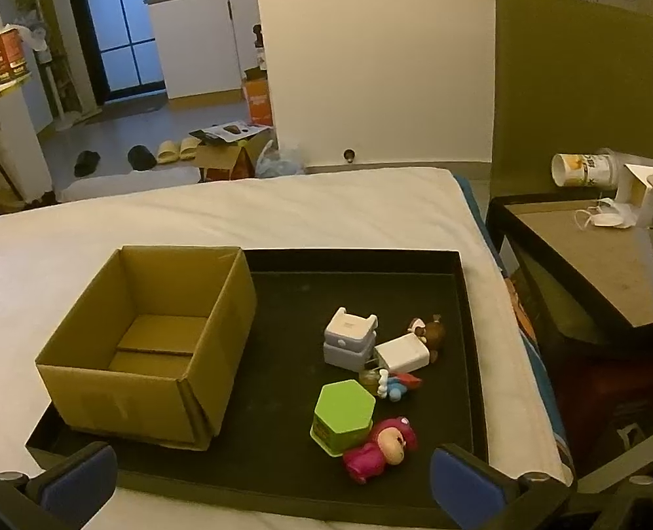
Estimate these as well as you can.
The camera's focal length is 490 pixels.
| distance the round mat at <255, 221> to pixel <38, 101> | not in this picture |
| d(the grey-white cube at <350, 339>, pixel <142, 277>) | 22.6cm |
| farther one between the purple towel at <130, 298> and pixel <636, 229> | not in this picture |
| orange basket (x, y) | no orange basket in view |
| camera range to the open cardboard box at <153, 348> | 47.4cm |
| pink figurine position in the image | <380, 447> |
